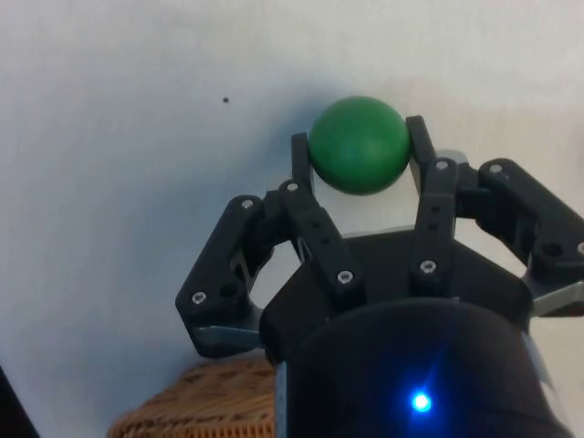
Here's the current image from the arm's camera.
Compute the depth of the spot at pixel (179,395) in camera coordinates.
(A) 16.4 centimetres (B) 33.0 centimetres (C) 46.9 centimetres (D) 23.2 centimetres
B
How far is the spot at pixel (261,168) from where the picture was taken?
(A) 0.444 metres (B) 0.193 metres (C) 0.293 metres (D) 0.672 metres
C
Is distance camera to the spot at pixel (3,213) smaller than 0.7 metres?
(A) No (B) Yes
B
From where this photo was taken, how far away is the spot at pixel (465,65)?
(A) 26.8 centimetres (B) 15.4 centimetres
A
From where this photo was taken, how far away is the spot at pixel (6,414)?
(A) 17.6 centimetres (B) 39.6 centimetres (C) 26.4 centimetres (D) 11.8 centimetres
B
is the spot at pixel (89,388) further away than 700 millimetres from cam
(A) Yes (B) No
B
